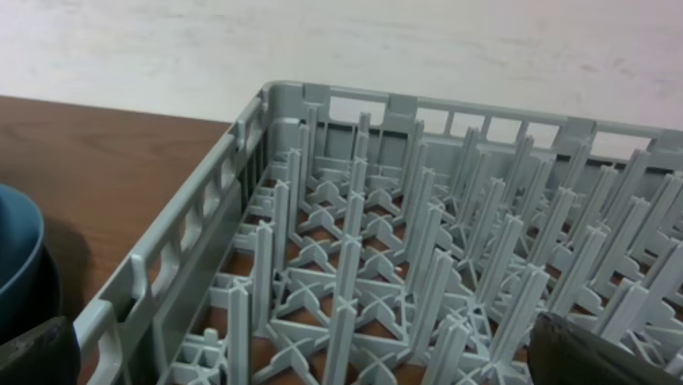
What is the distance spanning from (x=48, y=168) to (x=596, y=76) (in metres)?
0.658

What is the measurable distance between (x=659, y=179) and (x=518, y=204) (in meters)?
0.160

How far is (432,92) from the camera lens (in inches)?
23.18

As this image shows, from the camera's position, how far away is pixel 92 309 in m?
0.178

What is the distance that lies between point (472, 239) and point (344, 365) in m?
0.186

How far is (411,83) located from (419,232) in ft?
0.903

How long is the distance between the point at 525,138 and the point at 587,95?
20.1 centimetres

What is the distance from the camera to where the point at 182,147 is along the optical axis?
53.4 cm

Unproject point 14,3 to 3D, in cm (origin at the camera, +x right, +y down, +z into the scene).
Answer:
(-43.6, -25.2, 54.6)

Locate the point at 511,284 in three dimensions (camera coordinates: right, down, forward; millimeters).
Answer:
(129, 70, 346)

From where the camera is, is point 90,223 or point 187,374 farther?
point 90,223

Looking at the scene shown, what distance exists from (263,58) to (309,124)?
16.3 centimetres

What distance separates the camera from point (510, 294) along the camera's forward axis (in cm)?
34.3

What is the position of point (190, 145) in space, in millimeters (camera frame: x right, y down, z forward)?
(-191, -59, 540)

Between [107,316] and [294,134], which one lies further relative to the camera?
[294,134]

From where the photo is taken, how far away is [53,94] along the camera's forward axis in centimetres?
60.4

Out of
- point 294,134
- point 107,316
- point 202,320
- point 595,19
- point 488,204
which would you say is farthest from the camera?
point 595,19

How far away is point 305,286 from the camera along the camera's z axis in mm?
318

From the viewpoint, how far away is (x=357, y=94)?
0.480 metres

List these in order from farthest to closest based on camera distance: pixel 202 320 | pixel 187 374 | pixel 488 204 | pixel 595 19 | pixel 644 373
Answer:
1. pixel 595 19
2. pixel 488 204
3. pixel 202 320
4. pixel 187 374
5. pixel 644 373

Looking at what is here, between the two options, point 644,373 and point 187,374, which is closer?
point 644,373

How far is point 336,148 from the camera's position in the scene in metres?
0.484

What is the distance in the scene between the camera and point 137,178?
0.458 m
